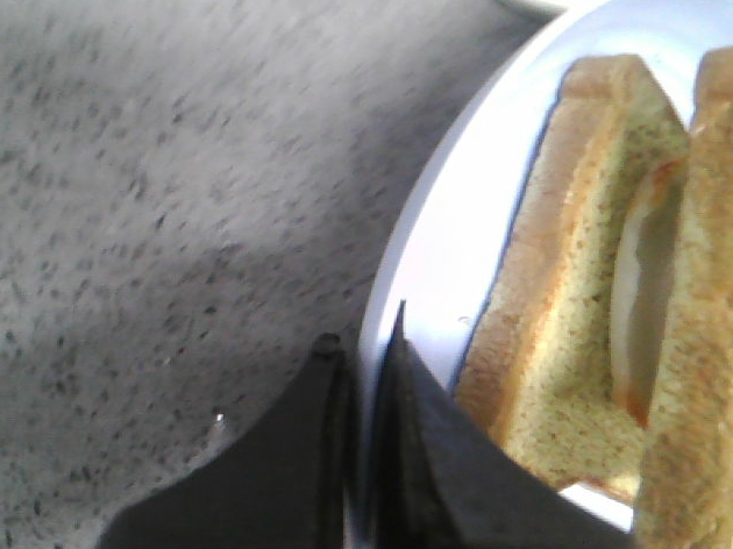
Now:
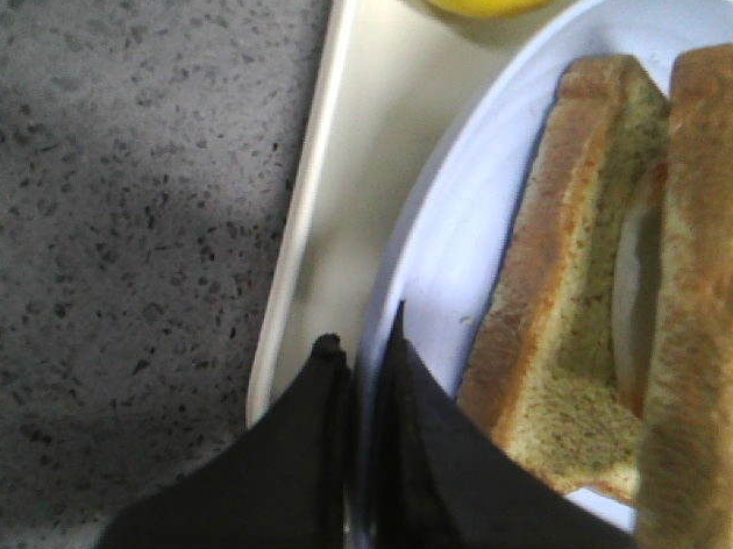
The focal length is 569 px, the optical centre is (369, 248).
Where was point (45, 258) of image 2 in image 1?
out of view
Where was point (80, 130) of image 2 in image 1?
out of view
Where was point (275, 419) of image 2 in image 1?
on the gripper
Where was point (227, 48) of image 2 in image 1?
out of view
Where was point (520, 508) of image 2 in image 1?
on the gripper
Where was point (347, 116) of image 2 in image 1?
out of view
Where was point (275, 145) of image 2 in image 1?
out of view
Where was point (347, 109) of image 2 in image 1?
out of view
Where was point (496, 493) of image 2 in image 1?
on the gripper
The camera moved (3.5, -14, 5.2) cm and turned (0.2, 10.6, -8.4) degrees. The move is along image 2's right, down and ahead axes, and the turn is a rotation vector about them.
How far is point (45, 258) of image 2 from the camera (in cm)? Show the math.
Match in image 1: out of view, so can't triangulate
Depth ≈ 11.9 cm
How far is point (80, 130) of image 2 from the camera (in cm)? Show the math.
Match in image 1: out of view, so can't triangulate
Depth ≈ 12.2 cm
